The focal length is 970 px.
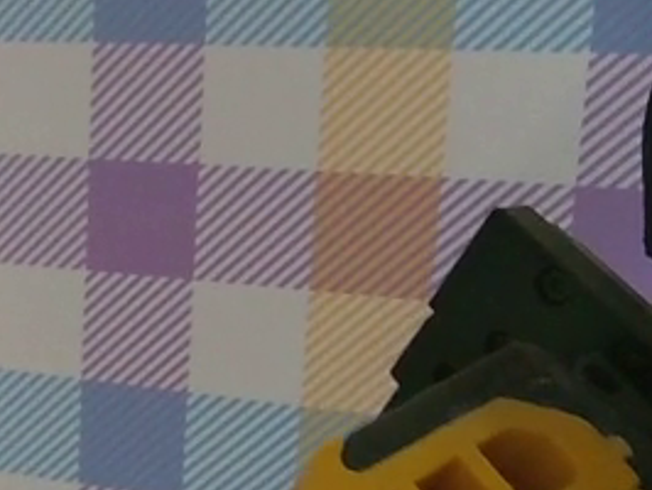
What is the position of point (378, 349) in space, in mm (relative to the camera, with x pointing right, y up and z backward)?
(36, -76, -719)

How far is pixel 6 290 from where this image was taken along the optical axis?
75.1 centimetres

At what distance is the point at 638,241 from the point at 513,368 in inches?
22.70

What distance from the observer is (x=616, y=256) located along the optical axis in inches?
27.27

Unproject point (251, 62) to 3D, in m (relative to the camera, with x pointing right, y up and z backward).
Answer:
(-0.056, 0.133, -0.711)

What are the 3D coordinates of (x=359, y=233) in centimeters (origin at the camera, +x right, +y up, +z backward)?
(2.2, 0.8, -71.4)

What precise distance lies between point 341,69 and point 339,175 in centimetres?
7.5

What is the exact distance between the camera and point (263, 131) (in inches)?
28.18

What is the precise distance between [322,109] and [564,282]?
558mm

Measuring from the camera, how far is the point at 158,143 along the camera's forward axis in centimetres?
72.6

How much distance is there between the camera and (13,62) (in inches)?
28.87

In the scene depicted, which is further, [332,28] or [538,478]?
[332,28]

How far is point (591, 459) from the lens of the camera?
0.13 meters

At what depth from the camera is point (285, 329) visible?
72.7cm

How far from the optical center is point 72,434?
2.477ft

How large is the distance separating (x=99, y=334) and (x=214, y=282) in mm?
104

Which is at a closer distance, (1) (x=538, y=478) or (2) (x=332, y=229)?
(1) (x=538, y=478)

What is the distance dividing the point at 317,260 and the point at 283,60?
14.8 cm

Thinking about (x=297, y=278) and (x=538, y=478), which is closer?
(x=538, y=478)

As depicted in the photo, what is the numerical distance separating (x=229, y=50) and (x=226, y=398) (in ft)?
0.86

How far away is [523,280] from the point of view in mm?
167
